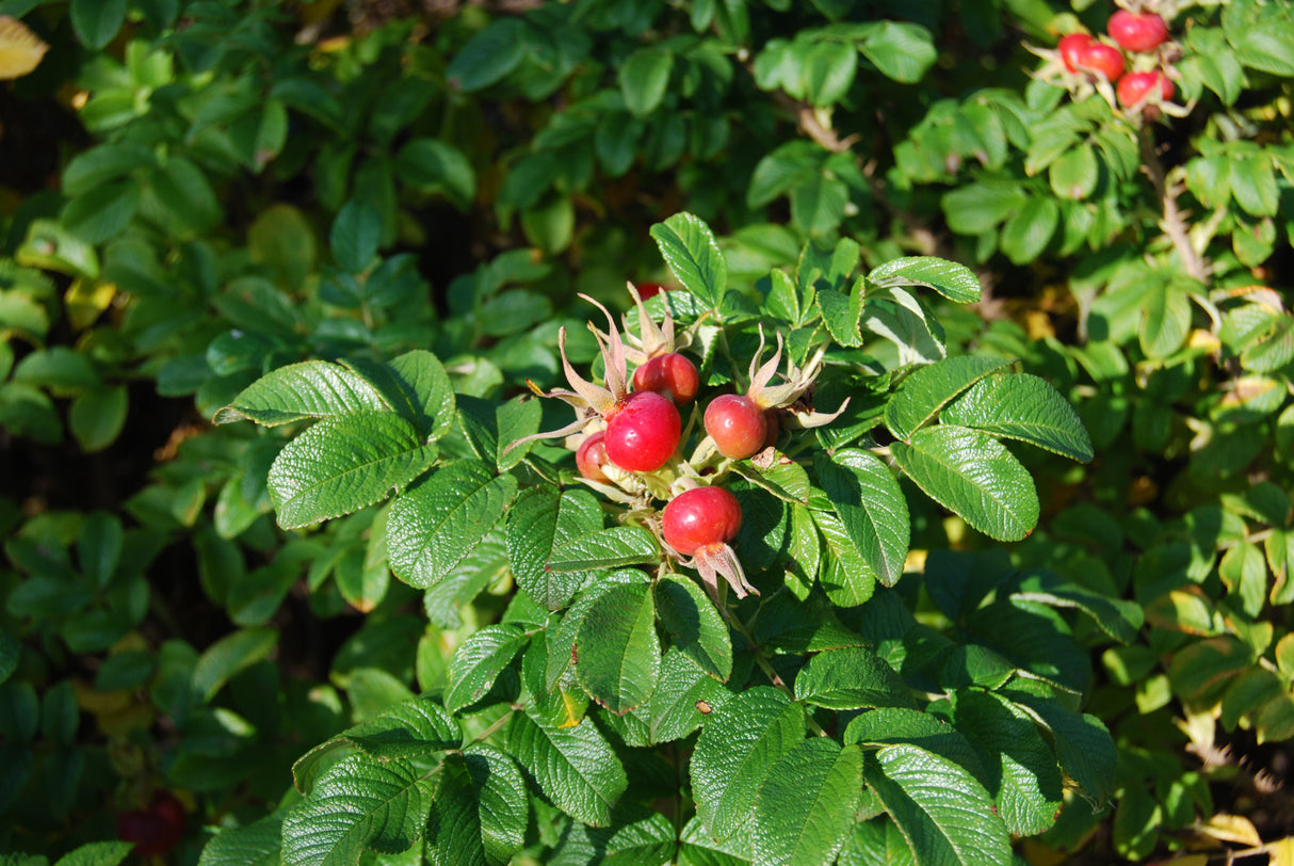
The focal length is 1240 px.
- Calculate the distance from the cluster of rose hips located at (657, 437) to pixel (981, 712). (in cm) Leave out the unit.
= 12
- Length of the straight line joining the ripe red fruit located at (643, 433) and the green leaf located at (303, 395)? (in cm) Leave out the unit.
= 11
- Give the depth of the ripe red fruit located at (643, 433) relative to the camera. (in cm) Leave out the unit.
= 30
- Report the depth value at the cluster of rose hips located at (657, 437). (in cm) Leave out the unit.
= 30
